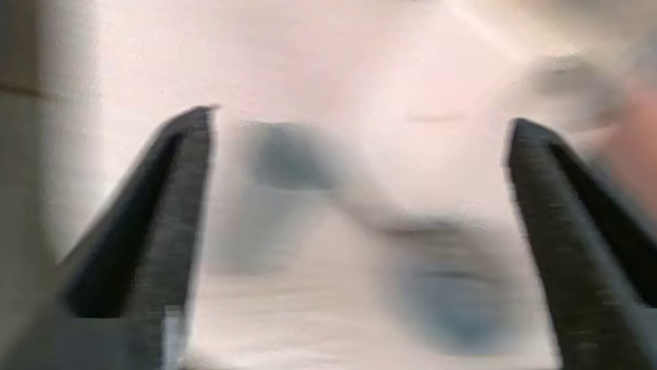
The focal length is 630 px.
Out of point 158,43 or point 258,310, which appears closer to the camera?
point 258,310

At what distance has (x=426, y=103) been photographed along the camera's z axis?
58.6 centimetres

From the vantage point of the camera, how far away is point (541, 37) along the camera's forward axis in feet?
1.744

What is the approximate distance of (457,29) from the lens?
550 millimetres

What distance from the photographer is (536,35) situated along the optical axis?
1.745 ft

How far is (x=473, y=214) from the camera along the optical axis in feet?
2.056

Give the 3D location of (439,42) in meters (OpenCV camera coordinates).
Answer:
(0.098, -0.128, 0.568)

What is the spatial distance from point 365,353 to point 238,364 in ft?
0.388

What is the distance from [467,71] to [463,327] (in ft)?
0.735

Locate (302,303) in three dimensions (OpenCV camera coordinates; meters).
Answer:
(-0.023, 0.099, 0.529)

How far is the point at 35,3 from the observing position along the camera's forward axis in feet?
4.354

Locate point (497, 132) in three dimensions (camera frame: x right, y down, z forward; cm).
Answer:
(14.7, -4.6, 56.2)

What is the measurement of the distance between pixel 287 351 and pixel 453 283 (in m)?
0.186

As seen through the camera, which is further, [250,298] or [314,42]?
[314,42]

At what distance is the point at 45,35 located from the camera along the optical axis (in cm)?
139.2

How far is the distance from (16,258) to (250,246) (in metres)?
0.898

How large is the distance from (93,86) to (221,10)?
279mm

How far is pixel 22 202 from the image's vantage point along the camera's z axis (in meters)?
1.338

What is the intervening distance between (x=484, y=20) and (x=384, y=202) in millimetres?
200

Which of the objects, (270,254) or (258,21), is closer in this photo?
(270,254)

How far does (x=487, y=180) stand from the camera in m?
0.599
